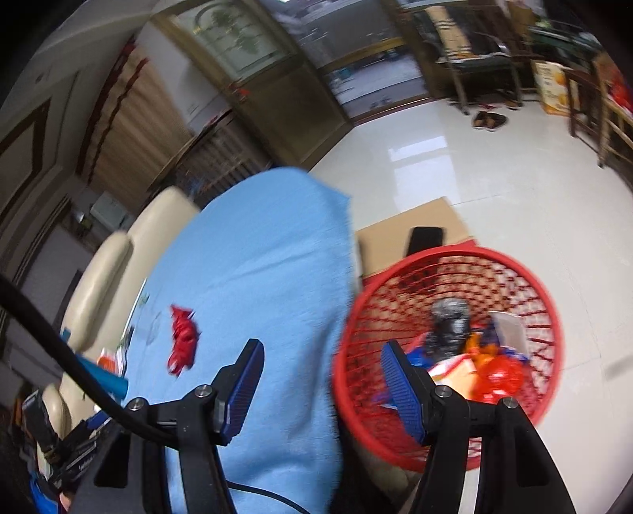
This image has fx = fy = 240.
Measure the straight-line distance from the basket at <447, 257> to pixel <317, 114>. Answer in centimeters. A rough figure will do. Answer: The distance is about 219 cm.
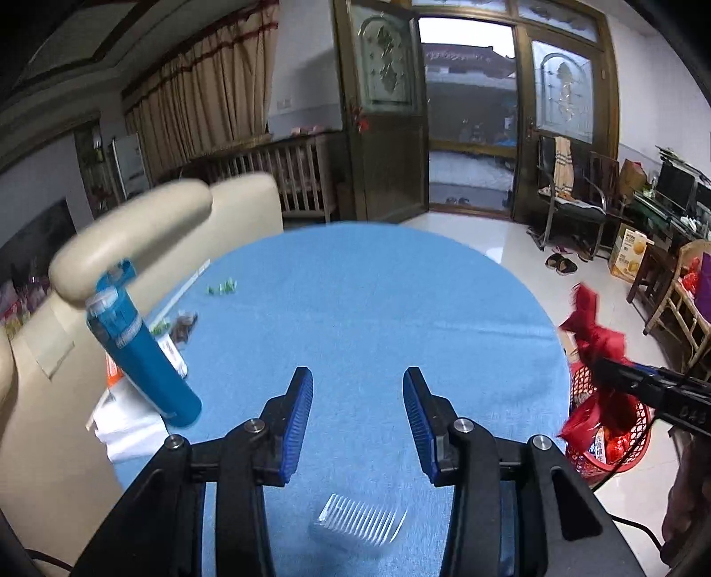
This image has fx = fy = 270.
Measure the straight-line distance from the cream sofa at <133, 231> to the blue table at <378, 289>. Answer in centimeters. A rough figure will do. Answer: The distance is about 58 cm.
